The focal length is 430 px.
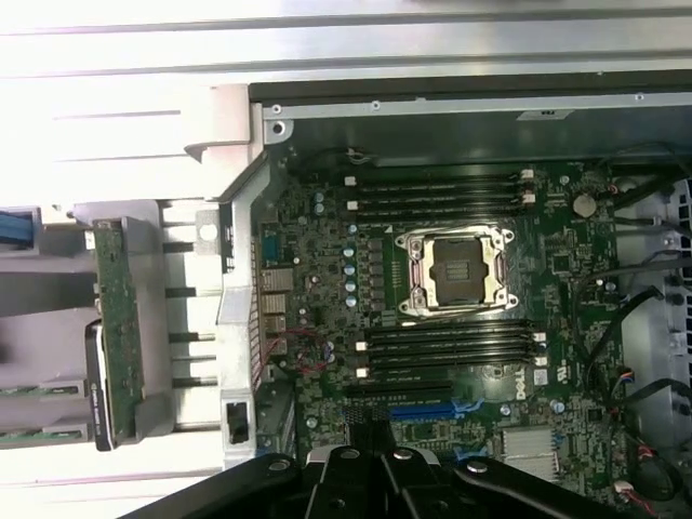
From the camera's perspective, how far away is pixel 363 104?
21.5 centimetres

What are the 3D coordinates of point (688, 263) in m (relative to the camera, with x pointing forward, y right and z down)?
(0.334, 0.273, -0.001)

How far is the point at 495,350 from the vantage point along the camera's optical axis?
36.2cm

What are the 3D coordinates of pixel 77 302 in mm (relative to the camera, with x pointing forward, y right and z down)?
(350, -222, 31)

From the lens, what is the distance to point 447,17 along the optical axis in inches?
15.20

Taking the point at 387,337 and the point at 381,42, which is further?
the point at 381,42

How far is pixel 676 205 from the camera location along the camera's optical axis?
378mm

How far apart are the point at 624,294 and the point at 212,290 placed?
355mm

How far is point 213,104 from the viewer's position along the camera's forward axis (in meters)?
0.211

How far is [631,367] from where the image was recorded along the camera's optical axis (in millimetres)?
377

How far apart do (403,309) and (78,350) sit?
0.282 meters

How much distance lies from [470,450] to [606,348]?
146 millimetres

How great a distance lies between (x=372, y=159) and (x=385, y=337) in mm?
147

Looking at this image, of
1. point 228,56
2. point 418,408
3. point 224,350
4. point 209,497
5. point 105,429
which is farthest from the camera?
point 228,56

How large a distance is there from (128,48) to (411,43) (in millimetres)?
257

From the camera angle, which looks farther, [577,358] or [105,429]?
[577,358]

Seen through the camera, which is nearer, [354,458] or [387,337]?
[354,458]

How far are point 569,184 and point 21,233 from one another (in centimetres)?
44.8

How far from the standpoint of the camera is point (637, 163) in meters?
0.373

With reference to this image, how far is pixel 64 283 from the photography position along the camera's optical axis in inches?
13.11

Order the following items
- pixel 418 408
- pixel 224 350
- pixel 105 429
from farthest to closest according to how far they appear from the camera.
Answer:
pixel 418 408, pixel 105 429, pixel 224 350

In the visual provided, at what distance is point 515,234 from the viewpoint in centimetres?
36.6

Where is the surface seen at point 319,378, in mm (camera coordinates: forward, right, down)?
(360, -22, 97)
